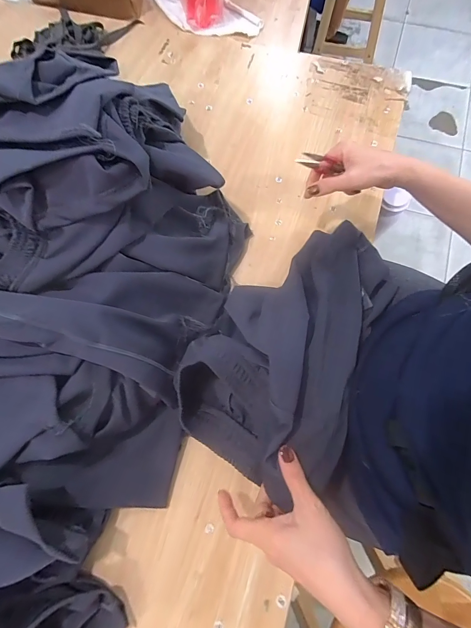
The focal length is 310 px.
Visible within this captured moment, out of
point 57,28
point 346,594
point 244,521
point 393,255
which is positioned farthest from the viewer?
point 393,255

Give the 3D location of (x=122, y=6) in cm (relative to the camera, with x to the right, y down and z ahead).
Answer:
(-25.1, -69.0, 64.3)

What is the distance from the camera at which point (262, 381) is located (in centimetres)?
37.5

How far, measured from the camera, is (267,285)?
1.558ft

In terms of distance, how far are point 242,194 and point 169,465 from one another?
415 mm

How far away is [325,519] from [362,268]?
0.314 meters

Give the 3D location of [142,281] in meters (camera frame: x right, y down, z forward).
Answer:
(-0.120, -0.046, 0.416)

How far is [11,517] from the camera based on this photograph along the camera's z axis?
0.348m

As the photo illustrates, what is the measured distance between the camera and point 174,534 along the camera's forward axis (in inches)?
16.63

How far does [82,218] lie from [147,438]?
0.288m

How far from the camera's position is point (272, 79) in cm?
56.1

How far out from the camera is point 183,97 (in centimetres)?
56.4

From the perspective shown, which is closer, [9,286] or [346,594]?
[346,594]

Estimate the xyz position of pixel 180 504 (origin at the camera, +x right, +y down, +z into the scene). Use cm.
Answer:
(-6.7, 23.4, 43.0)

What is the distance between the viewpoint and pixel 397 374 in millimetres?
336

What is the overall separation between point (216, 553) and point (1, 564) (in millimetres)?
221

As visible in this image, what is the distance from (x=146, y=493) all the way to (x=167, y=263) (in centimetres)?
29.0

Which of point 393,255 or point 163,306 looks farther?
point 393,255

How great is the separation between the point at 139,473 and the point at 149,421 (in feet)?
0.198

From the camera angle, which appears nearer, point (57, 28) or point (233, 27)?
point (57, 28)

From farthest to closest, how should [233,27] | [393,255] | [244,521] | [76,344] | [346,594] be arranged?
1. [393,255]
2. [233,27]
3. [76,344]
4. [244,521]
5. [346,594]

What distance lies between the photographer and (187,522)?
42.3 centimetres

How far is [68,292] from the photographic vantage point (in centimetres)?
41.2
